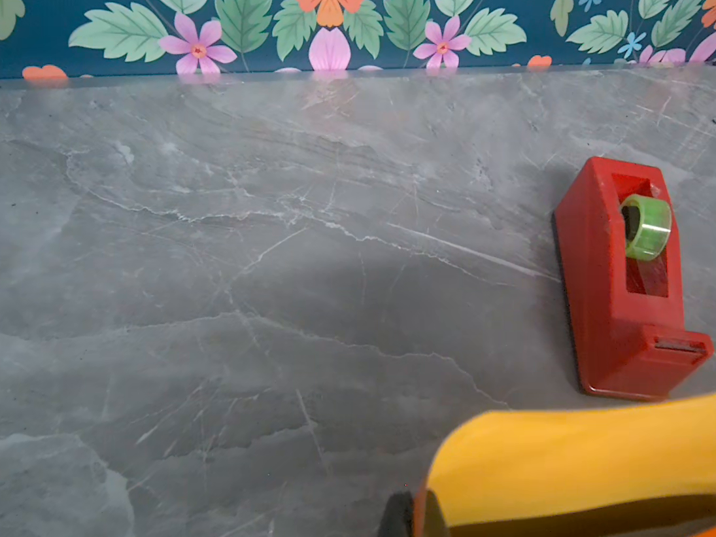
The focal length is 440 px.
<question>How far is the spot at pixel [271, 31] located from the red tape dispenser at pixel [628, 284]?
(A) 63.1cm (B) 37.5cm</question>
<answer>B</answer>
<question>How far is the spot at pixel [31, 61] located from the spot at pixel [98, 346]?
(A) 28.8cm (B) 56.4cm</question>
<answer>A</answer>
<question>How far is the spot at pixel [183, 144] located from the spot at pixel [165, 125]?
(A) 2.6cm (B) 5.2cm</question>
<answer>A</answer>
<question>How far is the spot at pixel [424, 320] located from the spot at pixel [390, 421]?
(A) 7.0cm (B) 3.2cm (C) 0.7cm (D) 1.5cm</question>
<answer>A</answer>
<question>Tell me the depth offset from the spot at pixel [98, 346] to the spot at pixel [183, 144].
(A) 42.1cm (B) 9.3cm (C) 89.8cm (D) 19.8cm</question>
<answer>B</answer>
